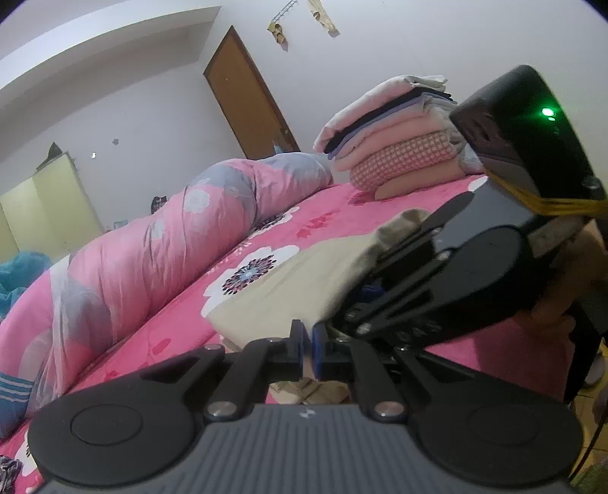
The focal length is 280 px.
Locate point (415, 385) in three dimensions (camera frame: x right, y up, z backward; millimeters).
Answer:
(32, -36, -72)

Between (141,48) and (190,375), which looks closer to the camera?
(190,375)

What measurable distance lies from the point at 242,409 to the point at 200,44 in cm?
328.5

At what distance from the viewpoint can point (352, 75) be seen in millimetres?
1443

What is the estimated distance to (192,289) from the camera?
66.3cm

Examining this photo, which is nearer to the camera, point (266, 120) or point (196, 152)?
point (266, 120)

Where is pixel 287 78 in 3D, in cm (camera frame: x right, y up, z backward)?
(-13.3, 134.4, -179.7)

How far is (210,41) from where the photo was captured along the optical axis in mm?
2065

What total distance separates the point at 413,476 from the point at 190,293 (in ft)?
2.231

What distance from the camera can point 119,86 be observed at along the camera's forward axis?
196.2 cm

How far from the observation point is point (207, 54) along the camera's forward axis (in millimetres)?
2211

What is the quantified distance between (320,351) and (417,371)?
0.041 m

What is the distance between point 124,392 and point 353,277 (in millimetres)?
146

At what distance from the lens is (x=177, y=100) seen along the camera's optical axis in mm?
2345

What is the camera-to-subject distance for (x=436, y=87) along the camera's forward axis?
50.5 centimetres

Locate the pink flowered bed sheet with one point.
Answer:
(327, 224)

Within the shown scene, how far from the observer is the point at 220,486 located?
1.40 inches

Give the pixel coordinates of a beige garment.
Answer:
[296,285]

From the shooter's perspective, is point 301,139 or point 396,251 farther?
point 301,139
